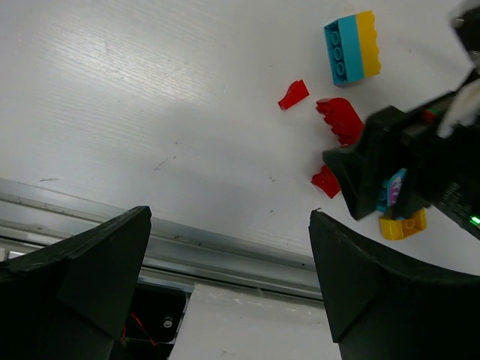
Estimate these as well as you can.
Input: Which way, and how far, should the hand shift sideways to be centered on the cyan-yellow lego at column 350, row 37, in cm?
Output: 11.7 to the right
Input: How far ahead along the tool axis is the cyan-yellow lego at column 350, row 37 from the TCP, in cm? Just the number.
Output: 22.2
